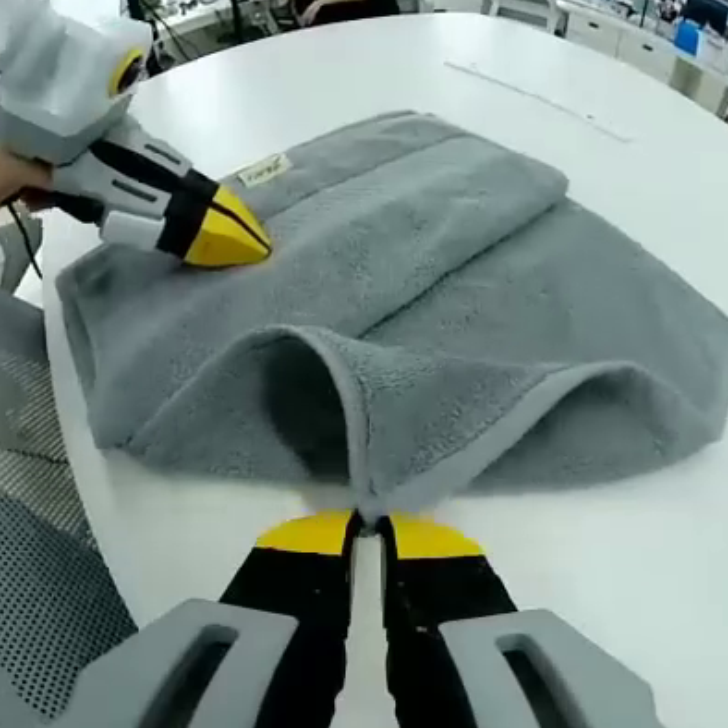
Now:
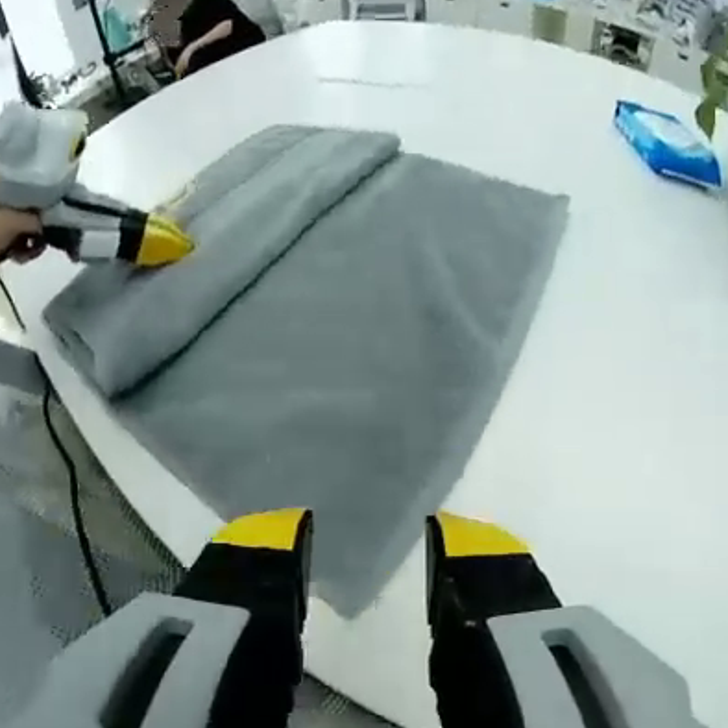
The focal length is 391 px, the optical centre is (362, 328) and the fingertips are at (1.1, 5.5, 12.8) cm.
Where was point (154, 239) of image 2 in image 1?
[213, 235]
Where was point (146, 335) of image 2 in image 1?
[176, 367]
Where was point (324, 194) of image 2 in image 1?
[468, 238]
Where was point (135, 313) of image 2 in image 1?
[168, 329]
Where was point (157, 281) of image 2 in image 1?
[209, 292]
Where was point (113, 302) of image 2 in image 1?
[144, 301]
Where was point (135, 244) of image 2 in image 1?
[187, 235]
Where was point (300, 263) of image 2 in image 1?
[423, 325]
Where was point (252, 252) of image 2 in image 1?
[351, 295]
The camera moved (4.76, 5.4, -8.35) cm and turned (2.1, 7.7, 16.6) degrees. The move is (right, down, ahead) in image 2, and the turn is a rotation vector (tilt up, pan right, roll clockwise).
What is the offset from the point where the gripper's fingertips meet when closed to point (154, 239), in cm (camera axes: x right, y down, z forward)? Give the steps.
Same point in image 1: (213, 235)
Lens distortion: too large to triangulate
Depth by eye ≈ 27.4 cm
Right of the camera ≈ -16.6 cm
Down from the camera ≈ -7.2 cm
From the fingertips = (right, down, depth) - fingertips = (-16.6, -7.2, 27.4) - (1.1, 5.5, 12.8) = (-17.7, -12.7, 14.6) cm
Would closing now pinch that exact spot? no
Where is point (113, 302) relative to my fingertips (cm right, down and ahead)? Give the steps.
Same point in image 1: (144, 301)
Lens distortion: too large to triangulate
Depth by eye ≈ 27.1 cm
Right of the camera ≈ -20.3 cm
Down from the camera ≈ -2.2 cm
From the fingertips = (right, down, depth) - fingertips = (-20.3, -2.2, 27.1) - (1.1, 5.5, 12.8) = (-21.4, -7.7, 14.3) cm
Would closing now pinch that exact spot? no
